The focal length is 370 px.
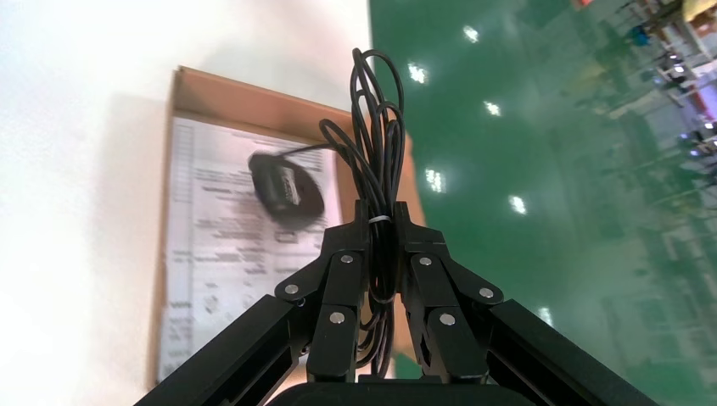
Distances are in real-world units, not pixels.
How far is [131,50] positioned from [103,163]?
12.2cm

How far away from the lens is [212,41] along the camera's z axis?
398 mm

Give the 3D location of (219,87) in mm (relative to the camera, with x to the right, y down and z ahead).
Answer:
(-121, -101, 324)

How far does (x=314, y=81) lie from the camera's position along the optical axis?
0.453 meters

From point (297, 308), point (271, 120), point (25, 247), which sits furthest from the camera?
point (271, 120)

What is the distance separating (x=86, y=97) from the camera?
0.308m

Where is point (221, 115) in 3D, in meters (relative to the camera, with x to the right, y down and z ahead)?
(-0.132, -0.084, 0.356)

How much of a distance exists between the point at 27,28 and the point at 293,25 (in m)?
0.265

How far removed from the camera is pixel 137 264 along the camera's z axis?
0.283 meters

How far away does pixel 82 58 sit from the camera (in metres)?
0.318

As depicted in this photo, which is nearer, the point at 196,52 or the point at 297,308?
the point at 297,308

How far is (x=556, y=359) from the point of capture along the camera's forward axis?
3.08 inches

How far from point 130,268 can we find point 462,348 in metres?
0.279

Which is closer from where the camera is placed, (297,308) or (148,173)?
(297,308)

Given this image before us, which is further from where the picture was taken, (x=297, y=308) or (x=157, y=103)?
(x=157, y=103)

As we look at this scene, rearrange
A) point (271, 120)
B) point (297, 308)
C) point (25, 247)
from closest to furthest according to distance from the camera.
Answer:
point (297, 308) < point (25, 247) < point (271, 120)

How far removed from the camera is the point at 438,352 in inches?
3.18

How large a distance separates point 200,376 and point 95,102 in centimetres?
32.6

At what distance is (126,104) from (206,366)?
1.067 ft

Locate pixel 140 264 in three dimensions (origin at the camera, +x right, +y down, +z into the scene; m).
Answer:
(-0.168, 0.047, 0.284)

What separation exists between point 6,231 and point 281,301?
0.265 m

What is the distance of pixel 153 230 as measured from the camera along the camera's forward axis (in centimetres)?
29.8

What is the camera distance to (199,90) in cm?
32.3
